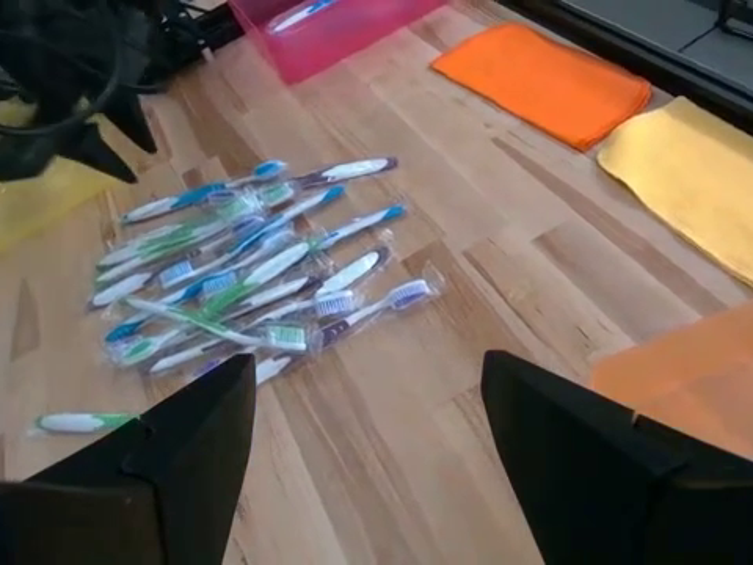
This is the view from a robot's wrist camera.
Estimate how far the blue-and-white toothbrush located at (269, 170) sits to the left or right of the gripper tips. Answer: Maybe 2.8 in to the left.
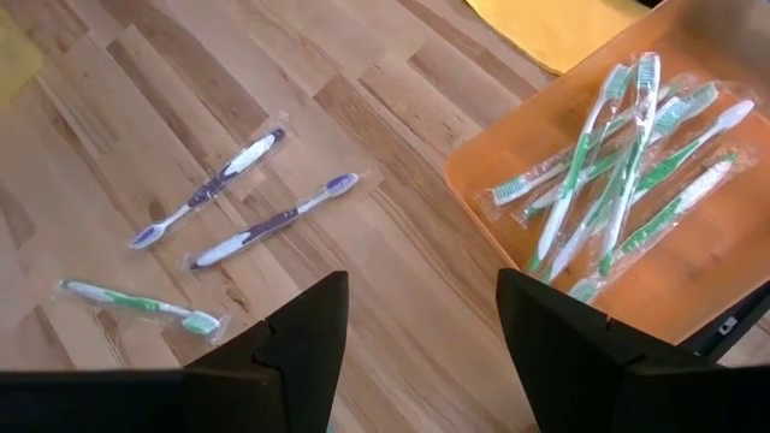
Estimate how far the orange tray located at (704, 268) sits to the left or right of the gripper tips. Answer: Maybe 9.1 in to the right.
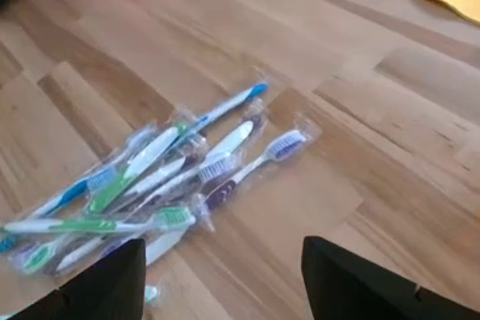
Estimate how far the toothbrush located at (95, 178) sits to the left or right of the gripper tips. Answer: Maybe 3.9 in to the left.
